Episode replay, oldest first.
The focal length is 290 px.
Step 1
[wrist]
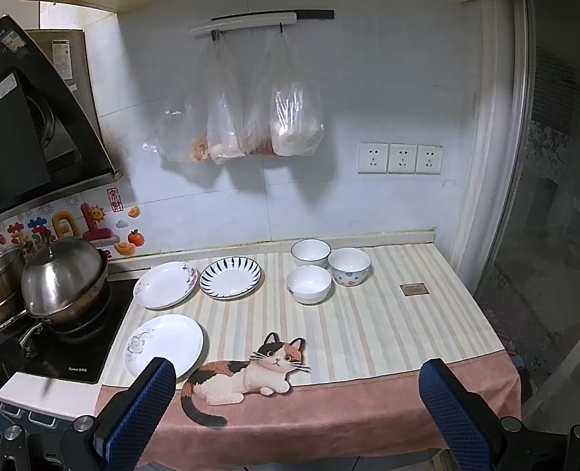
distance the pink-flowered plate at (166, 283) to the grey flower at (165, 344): 0.244 m.
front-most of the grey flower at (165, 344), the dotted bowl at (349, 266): The grey flower.
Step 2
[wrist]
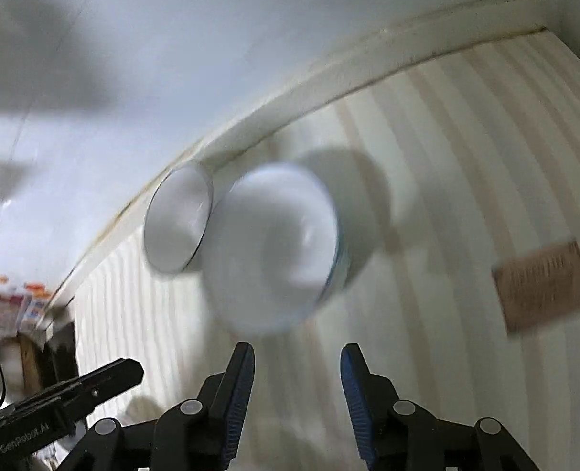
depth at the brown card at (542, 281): 0.140 m.
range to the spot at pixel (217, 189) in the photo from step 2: 0.317 m.
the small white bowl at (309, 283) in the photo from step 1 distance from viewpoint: 0.761 m.
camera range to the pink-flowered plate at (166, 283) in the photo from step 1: 0.838 m.
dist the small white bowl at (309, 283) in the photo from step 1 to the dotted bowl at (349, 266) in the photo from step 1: 0.136 m.
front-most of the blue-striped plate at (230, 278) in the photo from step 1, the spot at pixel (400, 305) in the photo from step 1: The spot at pixel (400, 305) in the photo from step 1.
